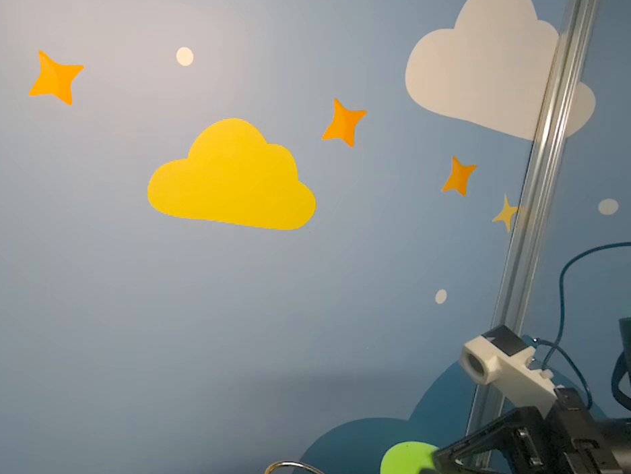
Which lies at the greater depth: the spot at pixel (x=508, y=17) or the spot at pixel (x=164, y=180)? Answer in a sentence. Between the spot at pixel (x=508, y=17) and the spot at pixel (x=164, y=180), the one lying at greater depth is the spot at pixel (x=508, y=17).
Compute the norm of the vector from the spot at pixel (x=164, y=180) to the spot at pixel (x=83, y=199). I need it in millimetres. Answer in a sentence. As the crow flies, the spot at pixel (x=164, y=180) to the spot at pixel (x=83, y=199) is 103 mm.
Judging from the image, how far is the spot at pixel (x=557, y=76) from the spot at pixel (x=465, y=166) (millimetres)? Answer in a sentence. The direct distance between the spot at pixel (x=557, y=76) and the spot at pixel (x=465, y=166) works out to 226 mm.
